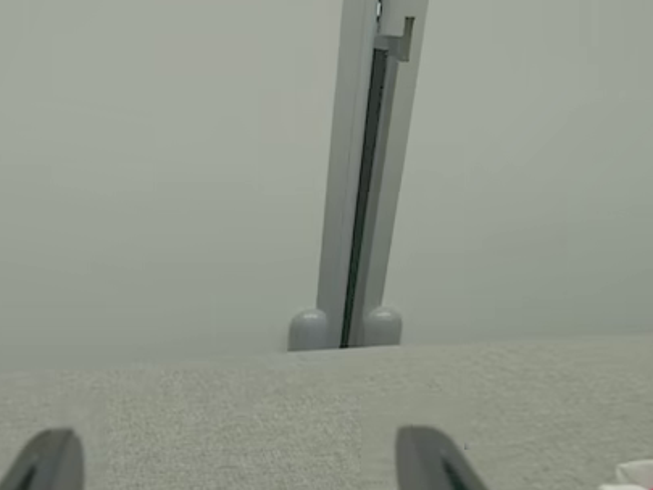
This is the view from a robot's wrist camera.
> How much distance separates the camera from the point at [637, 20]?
74.7 cm
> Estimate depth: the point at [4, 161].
65.3 cm
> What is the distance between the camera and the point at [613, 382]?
41.7 cm
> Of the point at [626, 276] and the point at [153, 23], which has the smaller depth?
The point at [153, 23]
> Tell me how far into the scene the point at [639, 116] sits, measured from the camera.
78.3 cm
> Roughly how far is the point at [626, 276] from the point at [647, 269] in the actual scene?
2.3 cm
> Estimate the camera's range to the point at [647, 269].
85.2 cm
